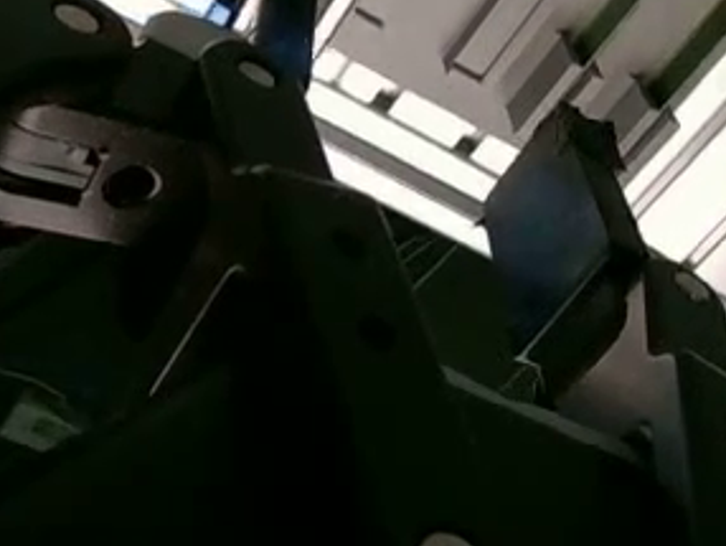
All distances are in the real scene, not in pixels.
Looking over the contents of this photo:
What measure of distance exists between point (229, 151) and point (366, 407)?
0.04 m

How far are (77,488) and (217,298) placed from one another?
0.099 ft

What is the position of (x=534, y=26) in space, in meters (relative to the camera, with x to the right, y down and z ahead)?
(0.062, -0.089, 0.355)

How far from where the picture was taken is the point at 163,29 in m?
0.12

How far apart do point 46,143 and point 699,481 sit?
0.07 m

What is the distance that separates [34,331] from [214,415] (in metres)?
1.54

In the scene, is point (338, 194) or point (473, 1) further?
point (473, 1)

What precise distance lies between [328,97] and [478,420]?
0.31 meters

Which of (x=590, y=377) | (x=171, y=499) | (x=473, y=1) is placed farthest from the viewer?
(x=473, y=1)

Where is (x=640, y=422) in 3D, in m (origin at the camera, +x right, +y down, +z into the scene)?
(0.027, 0.014, 0.100)

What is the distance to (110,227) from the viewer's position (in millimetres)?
102

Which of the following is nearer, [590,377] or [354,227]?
[354,227]

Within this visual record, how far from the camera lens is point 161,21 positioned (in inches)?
4.65

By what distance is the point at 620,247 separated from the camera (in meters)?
0.12

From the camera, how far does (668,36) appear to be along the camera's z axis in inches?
14.39

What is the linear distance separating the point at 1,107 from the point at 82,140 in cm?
1.0

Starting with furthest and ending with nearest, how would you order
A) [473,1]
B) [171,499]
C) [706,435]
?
[473,1], [706,435], [171,499]

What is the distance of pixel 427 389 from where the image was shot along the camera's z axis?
7.9cm

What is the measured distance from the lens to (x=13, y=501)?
0.07 m

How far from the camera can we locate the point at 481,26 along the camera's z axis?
0.35m

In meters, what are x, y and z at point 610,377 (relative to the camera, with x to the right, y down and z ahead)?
(0.027, 0.011, 0.111)

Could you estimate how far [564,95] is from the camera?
1.184 feet

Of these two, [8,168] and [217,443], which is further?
[8,168]
